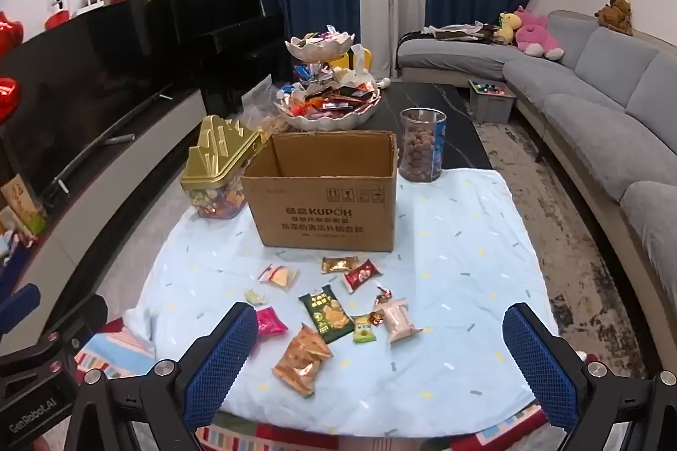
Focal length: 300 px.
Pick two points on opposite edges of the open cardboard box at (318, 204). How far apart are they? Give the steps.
True size ≈ 21.0 cm
Opposite edges: (318, 249), (320, 132)
Size in pixels = √((320 - 318)² + (249 - 132)²) = 117 px
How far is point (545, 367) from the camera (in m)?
0.073
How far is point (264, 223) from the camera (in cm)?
47.5
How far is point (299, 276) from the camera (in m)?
0.468
